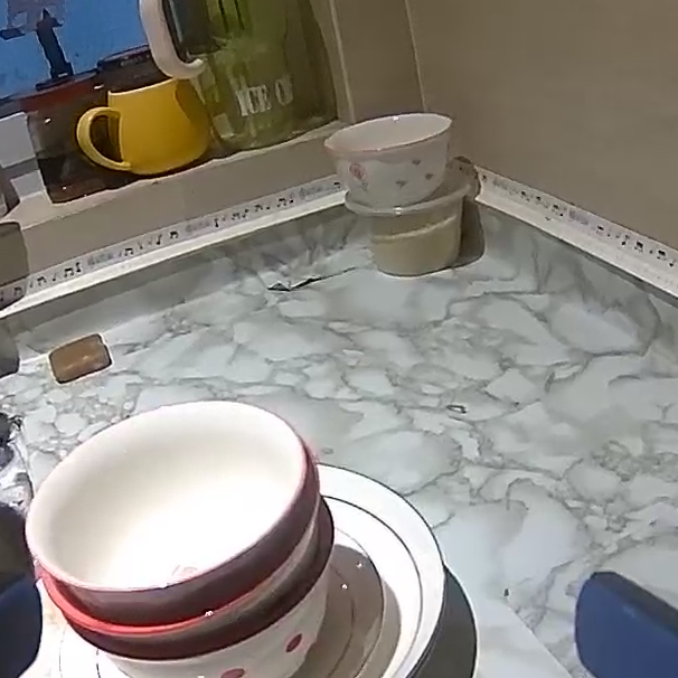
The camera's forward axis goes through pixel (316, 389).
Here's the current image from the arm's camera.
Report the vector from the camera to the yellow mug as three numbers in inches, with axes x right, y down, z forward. (-5.3, -8.8, 28.6)
